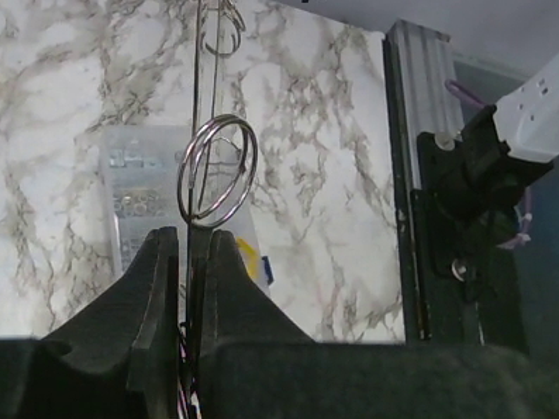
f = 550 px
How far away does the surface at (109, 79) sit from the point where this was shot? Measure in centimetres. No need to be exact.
60

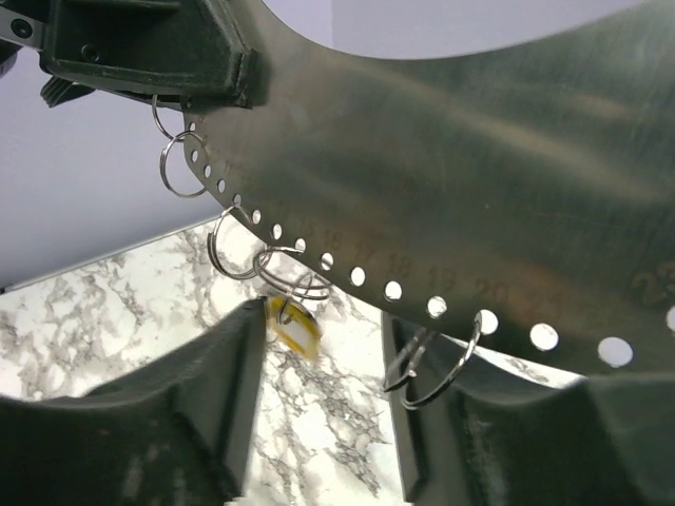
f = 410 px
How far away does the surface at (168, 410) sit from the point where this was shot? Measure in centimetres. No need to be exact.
6

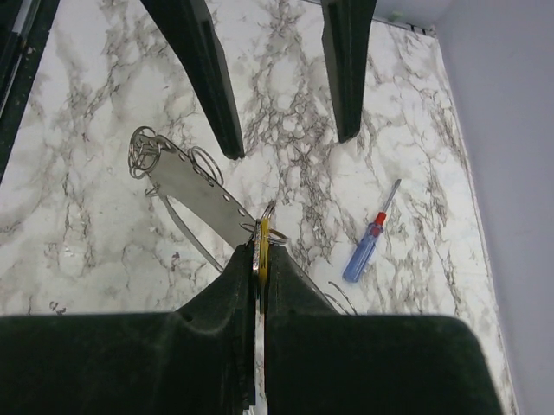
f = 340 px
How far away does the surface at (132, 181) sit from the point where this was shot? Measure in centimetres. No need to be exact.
44

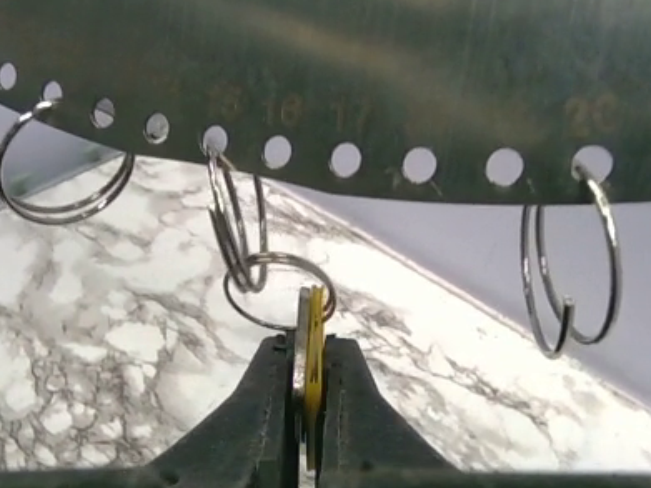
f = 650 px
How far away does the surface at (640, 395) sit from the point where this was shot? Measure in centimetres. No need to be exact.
55

